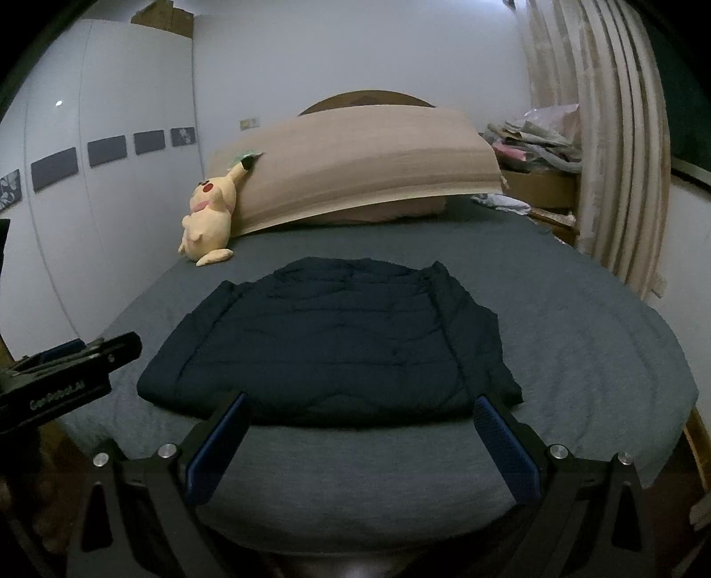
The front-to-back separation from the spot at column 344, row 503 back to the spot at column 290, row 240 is 60cm.
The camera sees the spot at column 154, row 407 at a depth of 30cm.
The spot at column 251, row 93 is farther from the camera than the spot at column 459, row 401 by 120cm.
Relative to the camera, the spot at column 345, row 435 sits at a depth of 28cm.
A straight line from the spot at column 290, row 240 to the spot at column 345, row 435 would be 67cm long.
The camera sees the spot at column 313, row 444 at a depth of 27cm.
